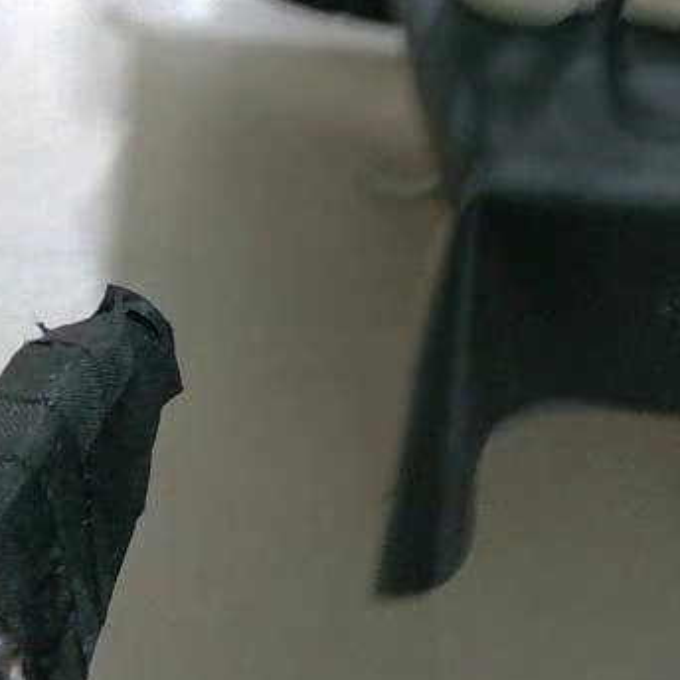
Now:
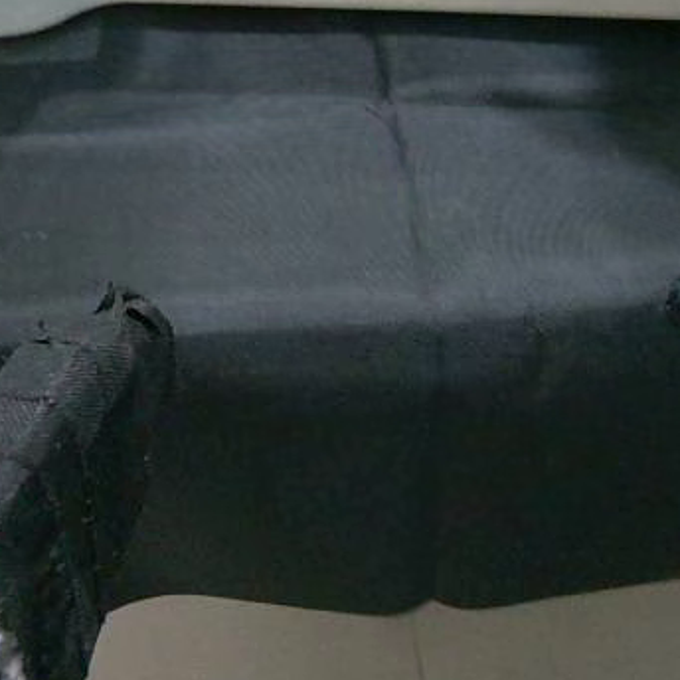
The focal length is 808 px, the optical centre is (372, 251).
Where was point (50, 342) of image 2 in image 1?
on the gripper
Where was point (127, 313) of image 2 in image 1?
on the gripper
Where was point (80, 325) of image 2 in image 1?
on the gripper
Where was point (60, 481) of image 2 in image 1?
on the gripper
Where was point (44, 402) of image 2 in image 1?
on the gripper
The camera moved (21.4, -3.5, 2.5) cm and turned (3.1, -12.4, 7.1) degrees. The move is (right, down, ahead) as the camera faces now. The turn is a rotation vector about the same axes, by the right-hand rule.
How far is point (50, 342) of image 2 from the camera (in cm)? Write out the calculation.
Match in image 1: it moves with the camera, so can't triangulate
Estimated depth: about 8.6 cm
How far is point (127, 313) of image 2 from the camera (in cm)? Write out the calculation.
Match in image 1: it moves with the camera, so can't triangulate
Estimated depth: about 9.6 cm
